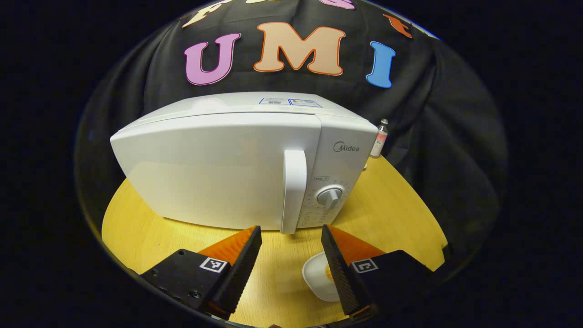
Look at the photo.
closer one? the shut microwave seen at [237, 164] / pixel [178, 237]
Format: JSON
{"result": "shut microwave seen at [237, 164]"}
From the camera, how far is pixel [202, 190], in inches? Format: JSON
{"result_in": 6.6}
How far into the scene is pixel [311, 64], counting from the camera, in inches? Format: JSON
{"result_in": 16.8}
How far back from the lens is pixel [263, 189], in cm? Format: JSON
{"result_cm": 17.3}
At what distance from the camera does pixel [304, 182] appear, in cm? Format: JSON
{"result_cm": 13.2}
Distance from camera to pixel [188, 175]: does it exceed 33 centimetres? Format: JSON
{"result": false}
